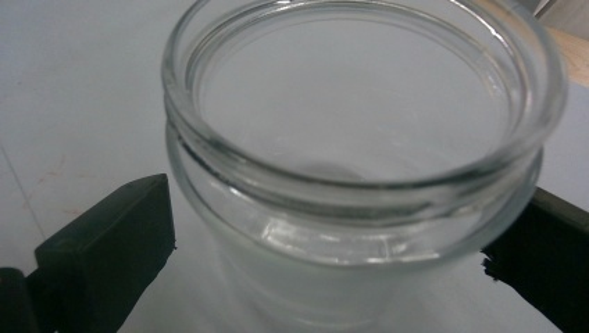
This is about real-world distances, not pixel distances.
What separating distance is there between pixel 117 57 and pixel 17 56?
3.13 inches

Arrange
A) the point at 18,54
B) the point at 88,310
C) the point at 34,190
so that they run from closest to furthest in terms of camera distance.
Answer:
the point at 88,310, the point at 34,190, the point at 18,54

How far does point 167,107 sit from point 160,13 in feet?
0.423

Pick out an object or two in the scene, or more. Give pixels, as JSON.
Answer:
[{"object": "jar", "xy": [354, 160]}]

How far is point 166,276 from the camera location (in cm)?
13.5

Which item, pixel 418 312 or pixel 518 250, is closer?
pixel 518 250

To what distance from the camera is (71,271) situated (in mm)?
56

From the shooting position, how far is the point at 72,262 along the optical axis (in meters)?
0.055

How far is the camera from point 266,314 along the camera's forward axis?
0.113 metres

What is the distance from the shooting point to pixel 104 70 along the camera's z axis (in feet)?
0.745

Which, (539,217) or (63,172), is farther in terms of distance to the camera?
(63,172)

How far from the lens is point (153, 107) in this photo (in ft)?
0.666

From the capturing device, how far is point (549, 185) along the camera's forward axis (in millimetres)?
159

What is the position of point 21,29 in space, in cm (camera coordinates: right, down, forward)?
(-23.4, -11.8, 25.8)

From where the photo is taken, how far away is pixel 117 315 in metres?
0.065

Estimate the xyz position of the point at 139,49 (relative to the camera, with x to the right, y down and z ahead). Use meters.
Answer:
(-0.124, -0.096, 0.242)

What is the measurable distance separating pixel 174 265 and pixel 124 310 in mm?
74

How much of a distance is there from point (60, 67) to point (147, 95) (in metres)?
0.083
